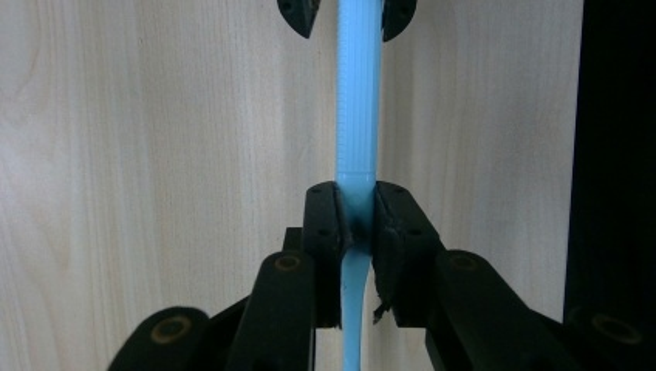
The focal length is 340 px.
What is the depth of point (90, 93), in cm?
15.8
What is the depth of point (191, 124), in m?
0.156
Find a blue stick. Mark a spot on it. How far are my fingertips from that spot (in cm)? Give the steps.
Where the fingertips would meet: at (356, 207), depth: about 11.4 cm
Blue stick: at (356, 116), depth: about 8.8 cm
Ahead = object depth - fingertip depth = 8.8 - 11.4 = -2.6 cm
Right of the fingertips: about -0.2 cm
Down from the fingertips: about -2.5 cm
Total distance = sqrt(ahead^2 + right^2 + down^2) = sqrt((-2.6)^2 + (-0.2)^2 + (-2.5)^2) = 3.6 cm
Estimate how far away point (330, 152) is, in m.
0.152
